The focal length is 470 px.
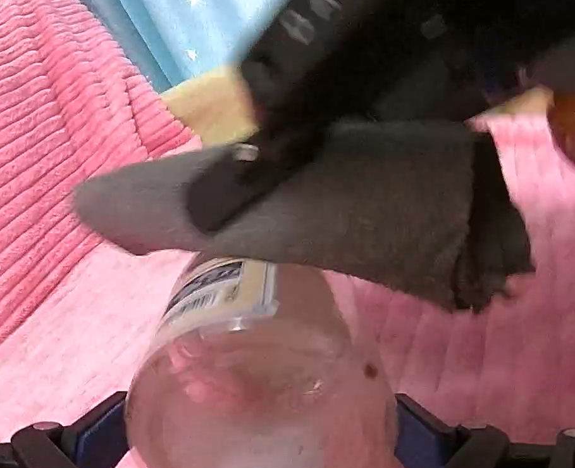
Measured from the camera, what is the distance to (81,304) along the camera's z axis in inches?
16.89

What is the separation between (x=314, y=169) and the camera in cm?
14.2

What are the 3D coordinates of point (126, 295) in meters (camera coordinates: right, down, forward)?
(-0.144, 0.053, 0.409)

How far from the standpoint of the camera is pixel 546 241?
0.835 feet

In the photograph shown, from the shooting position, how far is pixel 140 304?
1.257ft

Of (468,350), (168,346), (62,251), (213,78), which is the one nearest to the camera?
(168,346)

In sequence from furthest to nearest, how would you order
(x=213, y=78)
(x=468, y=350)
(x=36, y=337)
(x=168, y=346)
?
(x=213, y=78), (x=36, y=337), (x=468, y=350), (x=168, y=346)

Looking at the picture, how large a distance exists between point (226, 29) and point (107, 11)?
190mm

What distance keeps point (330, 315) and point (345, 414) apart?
1.06 inches

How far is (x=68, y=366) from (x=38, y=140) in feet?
0.981

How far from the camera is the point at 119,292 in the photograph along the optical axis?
1.382ft

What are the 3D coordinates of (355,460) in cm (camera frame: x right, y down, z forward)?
(1.9, 6.1, 11.9)

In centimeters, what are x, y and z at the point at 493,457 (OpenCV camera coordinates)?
(4.2, 4.3, 8.1)

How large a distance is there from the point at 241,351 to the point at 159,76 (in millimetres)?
651

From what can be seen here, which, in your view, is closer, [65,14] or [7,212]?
[7,212]

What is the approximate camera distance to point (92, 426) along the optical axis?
10.6 cm

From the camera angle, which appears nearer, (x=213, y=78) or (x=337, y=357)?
(x=337, y=357)

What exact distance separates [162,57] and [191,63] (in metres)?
0.048

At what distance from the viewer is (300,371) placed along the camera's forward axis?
4.67 inches

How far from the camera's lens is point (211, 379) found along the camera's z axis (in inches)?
4.69

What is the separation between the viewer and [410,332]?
0.234 metres

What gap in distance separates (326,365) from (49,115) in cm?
53.2

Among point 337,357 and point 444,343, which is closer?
point 337,357
